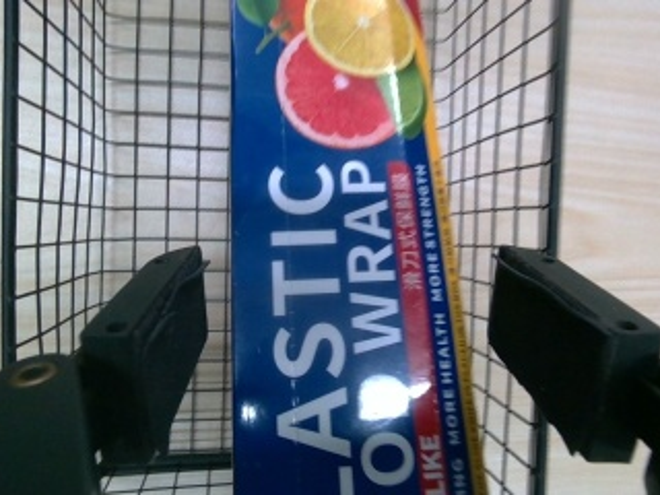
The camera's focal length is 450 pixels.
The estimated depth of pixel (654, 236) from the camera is 235 mm.
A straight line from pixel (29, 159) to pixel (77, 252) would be 41 mm long.
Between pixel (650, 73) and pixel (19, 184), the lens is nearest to pixel (19, 184).
